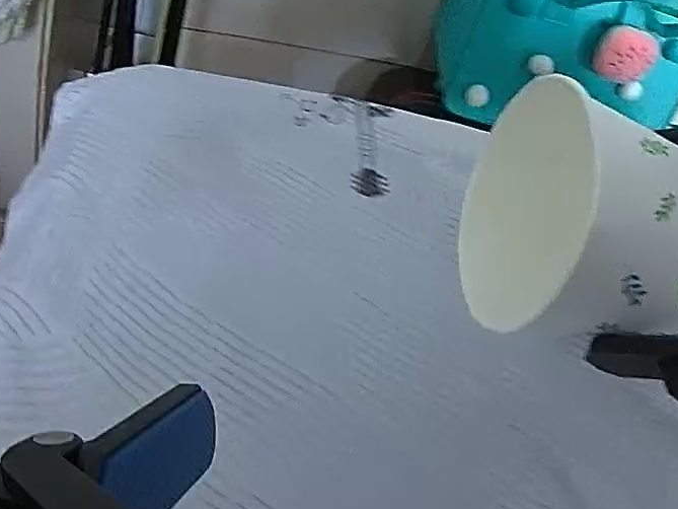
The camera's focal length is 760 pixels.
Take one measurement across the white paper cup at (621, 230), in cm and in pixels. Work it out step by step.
Real size: about 5.8 cm
Edge pixels: (559, 333), (673, 145)
Size in the image = sqrt((673 - 559)^2 + (333 - 145)^2) = 220 px
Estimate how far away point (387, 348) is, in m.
0.284
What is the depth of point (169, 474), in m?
0.113
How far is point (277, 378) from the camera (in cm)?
25.0
